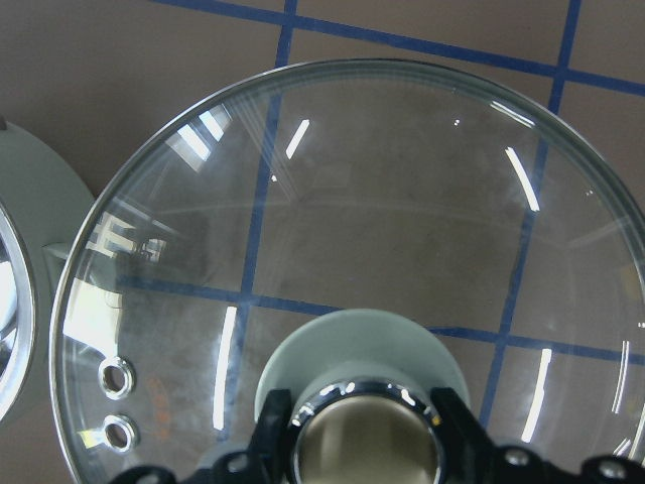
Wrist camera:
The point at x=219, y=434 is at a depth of 8.8 inches.
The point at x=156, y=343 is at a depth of 8.7 inches.
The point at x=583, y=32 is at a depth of 15.5 inches.
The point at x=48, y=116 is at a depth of 15.1 inches.
